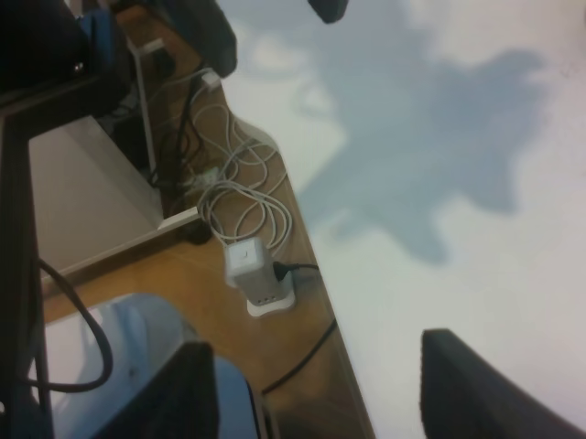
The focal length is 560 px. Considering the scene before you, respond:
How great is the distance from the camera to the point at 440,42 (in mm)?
368

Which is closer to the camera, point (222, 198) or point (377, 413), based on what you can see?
point (377, 413)

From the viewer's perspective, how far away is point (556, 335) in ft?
0.818

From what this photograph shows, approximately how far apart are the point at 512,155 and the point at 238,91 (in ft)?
0.617

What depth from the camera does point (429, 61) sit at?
0.361m

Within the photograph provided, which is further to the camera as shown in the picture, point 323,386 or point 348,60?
point 323,386

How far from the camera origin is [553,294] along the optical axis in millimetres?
259

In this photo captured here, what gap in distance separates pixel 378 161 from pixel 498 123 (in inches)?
2.78

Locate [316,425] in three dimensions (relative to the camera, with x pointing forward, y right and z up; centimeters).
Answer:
(113.5, 4.4, -41.5)

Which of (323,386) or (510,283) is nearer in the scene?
(510,283)

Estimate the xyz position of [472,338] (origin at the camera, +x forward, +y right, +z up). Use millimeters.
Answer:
(257, 82, -54)

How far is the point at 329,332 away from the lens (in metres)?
1.240

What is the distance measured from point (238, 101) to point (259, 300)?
3.074 feet

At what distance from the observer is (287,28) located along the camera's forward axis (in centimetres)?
41.6

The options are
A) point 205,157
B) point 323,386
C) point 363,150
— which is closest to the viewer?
point 363,150

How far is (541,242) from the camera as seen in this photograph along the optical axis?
0.900 ft

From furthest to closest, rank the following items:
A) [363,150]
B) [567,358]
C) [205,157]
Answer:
[205,157] > [363,150] > [567,358]

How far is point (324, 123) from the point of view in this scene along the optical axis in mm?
356

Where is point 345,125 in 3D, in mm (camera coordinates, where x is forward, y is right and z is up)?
(350, 32, 60)

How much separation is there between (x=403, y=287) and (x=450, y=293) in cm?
2.2

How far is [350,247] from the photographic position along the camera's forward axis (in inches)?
11.88

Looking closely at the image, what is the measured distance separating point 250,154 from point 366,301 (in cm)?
138.6

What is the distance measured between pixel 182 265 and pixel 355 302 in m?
1.233
